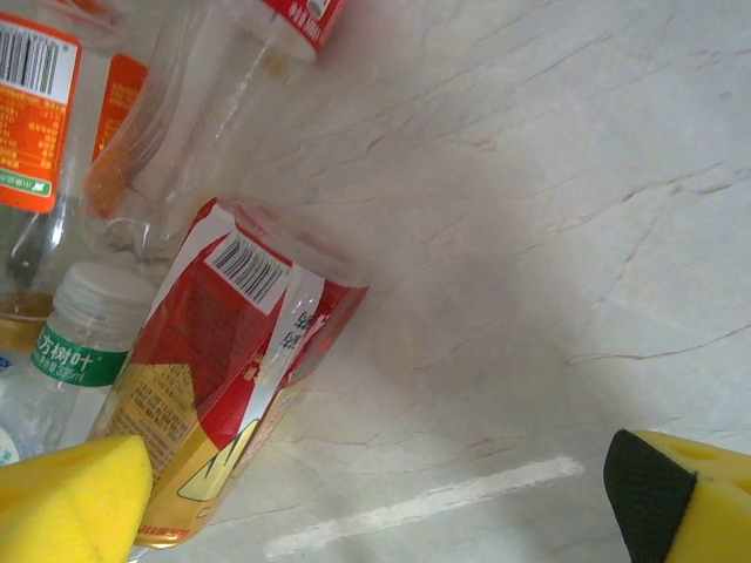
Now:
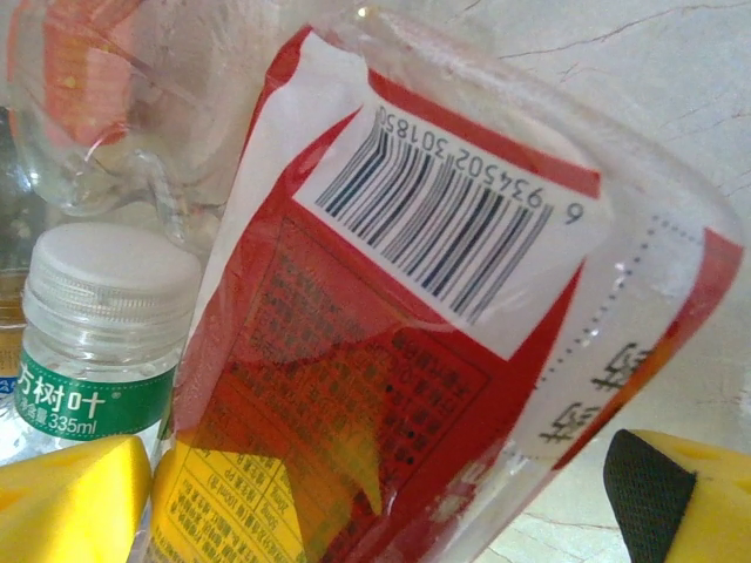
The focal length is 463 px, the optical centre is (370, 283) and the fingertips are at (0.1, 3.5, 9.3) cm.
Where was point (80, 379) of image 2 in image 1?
[82, 346]
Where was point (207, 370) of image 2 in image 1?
[157, 329]
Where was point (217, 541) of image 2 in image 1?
[153, 406]
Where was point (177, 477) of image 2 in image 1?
[136, 380]
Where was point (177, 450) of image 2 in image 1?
[139, 368]
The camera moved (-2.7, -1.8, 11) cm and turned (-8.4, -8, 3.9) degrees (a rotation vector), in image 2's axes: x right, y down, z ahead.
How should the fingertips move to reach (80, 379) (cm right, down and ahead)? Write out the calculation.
Same point in image 1: (82, 346)
Lens distortion: small
With the camera's turn undone = (82, 346) rotated by (8.4, 8, -3.9) degrees = (170, 291)
Shift in x = 170 − 80 = 90 px
Pixels from centre = 170 − 370 = -200 px
Depth = (focal length × move right − pixels from centre × move ahead) ÷ shift = (463 × (-2.7) − (-200) × 11) ÷ 90 = (-1250.1 − (-2200)) ÷ 90 = 949.9 ÷ 90 = 10.6 cm
Right of the camera = (x − centre x) × depth ÷ focal length = (80 − 370) × 10.6 ÷ 463 = -6.6 cm
Down from the camera = (y − centre y) × depth ÷ focal length = (379 − 283) × 10.6 ÷ 463 = 2.2 cm
From the fingertips = (right, down, depth) − fingertips = (-6.6, 2.2, 10.6) − (0.1, 3.5, 9.3) = (-6.7, -1.3, 1.3) cm
Is that point where the fingertips would close? no
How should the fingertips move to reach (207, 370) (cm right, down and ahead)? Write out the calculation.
Same point in image 1: (157, 329)
Lens distortion: small
With the camera's turn undone = (157, 329) rotated by (8.4, 8, -3.9) degrees = (233, 272)
Shift in y = 272 − 370 = -98 px
Pixels from centre = 272 − 283 = -11 px
Depth = (focal length × move down − pixels from centre × move ahead) ÷ shift = (463 × (-1.8) − (-11) × 11) ÷ (-98) = (-833.4 − (-121)) ÷ (-98) = -712.4 ÷ (-98) = 7.3 cm
Right of the camera = (x − centre x) × depth ÷ focal length = (207 − 370) × 7.3 ÷ 463 = -2.6 cm
Down from the camera = (y − centre y) × depth ÷ focal length = (370 − 283) × 7.3 ÷ 463 = 1.4 cm
From the fingertips = (right, down, depth) − fingertips = (-2.6, 1.4, 7.3) − (0.1, 3.5, 9.3) = (-2.7, -2.1, -2.0) cm
Is that point where the fingertips would close? no
